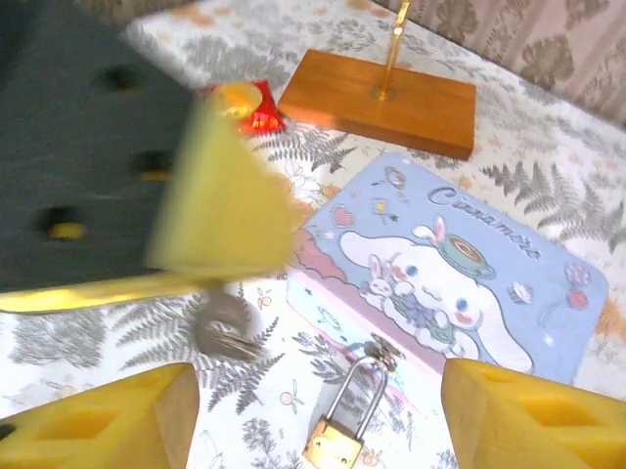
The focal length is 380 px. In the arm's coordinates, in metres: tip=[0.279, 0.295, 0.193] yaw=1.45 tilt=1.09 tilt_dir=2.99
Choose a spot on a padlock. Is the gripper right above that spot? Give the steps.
Padlock: at (335, 443)
Where the gripper would land: (300, 465)
Offset right in the image ≈ 0.020 m
Offset up in the image ≈ 0.009 m
Image right, in the arm's axes = (cos(yaw), sin(yaw)) = (cos(1.45), sin(1.45)) = (0.121, 0.993)
Image up, in the arm's axes = (-sin(yaw), cos(yaw)) = (-0.993, 0.121)
Move = offset right × image right + offset up × image up = 0.020 × (0.121, 0.993) + 0.009 × (-0.993, 0.121) = (-0.007, 0.021) m
New position = tip + move = (0.279, 0.295) + (-0.007, 0.021) = (0.272, 0.316) m
Length of the move = √((-0.007)² + 0.021²) = 0.022 m
Lined up (within 0.02 m)? 0.022 ≥ 0.02, so no
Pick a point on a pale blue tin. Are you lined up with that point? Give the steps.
Pale blue tin: at (445, 265)
Where the gripper would land: (300, 465)
Offset right in the image ≈ 0.087 m
Offset up in the image ≈ 0.099 m
Image right, in the arm's axes = (cos(yaw), sin(yaw)) = (cos(1.45), sin(1.45)) = (0.121, 0.993)
Image up, in the arm's axes = (-sin(yaw), cos(yaw)) = (-0.993, 0.121)
Move = offset right × image right + offset up × image up = 0.087 × (0.121, 0.993) + 0.099 × (-0.993, 0.121) = (-0.088, 0.098) m
New position = tip + move = (0.279, 0.295) + (-0.088, 0.098) = (0.191, 0.393) m
Length of the move = √((-0.088)² + 0.098²) = 0.132 m
Lined up (within 0.02 m)? 0.132 ≥ 0.02, so no
